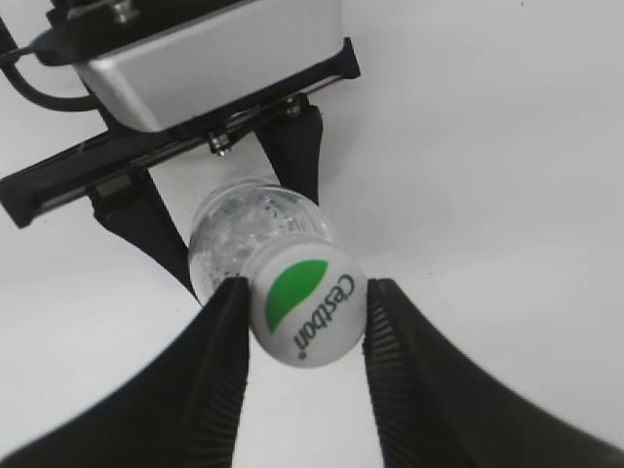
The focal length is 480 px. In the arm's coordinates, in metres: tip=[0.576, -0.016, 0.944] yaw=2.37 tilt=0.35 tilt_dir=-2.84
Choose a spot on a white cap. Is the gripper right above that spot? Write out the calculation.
White cap: pixel (307, 313)
Going straight down, the gripper lands at: (309, 315)
Gap right in the picture ≈ -0.003 m
Gap up in the picture ≈ 0.004 m
Picture right, in the arm's axes = (cos(yaw), sin(yaw)) = (cos(2.37), sin(2.37)) = (-0.717, 0.697)
Picture up, in the arm's axes = (-sin(yaw), cos(yaw)) = (-0.697, -0.717)
Move = gap right * picture right + gap up * picture up = -0.003 * (-0.717, 0.697) + 0.004 * (-0.697, -0.717) = (-0.001, -0.005) m
Goal = tip + move = (0.576, -0.016) + (-0.001, -0.005) = (0.575, -0.021) m
Length of the move = sqrt((-0.001)^2 + (-0.005)^2) = 0.005 m
Lined up (within 0.02 m)? 0.005 < 0.02, so yes
